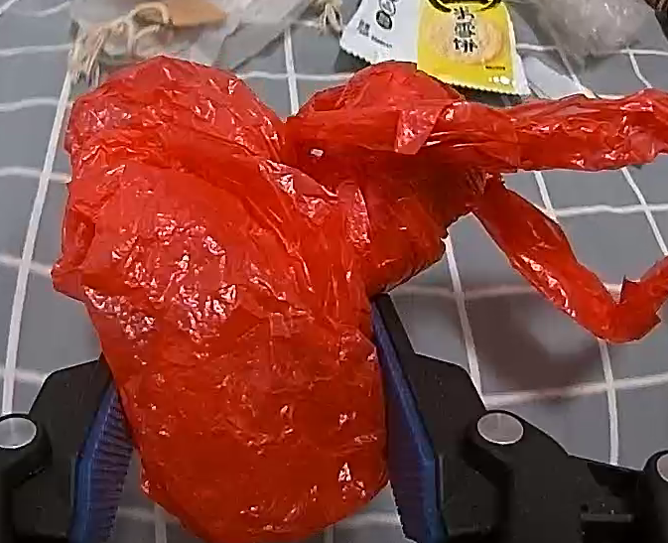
measured depth of pixel column 471, row 263: 211 mm.
camera-to-pixel column 103, row 515 distance: 75 mm.
foreground pick, pixel column 279, row 65 vs pixel column 66, row 86: Pixel column 66, row 86.
far object pixel column 546, row 486 vs pixel column 414, row 15: Pixel column 414, row 15.
pixel column 349, row 350 distance from pixel column 103, row 515: 43 mm.
pixel column 349, row 350 range from camera: 91 mm.
